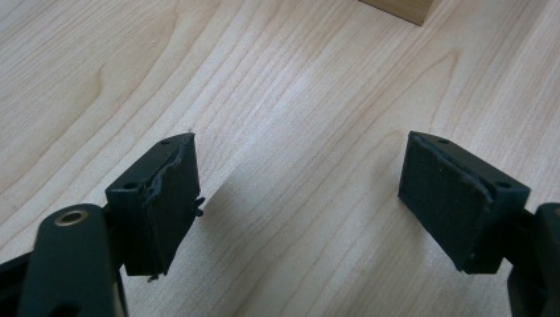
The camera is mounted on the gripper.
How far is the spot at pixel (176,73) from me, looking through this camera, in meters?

0.133

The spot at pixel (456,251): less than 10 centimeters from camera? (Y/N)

Y

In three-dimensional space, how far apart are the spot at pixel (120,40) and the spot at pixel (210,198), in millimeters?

101

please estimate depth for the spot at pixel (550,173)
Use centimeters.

10.0

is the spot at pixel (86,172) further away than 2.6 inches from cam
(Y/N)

Y

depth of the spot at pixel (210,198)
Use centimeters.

10.8

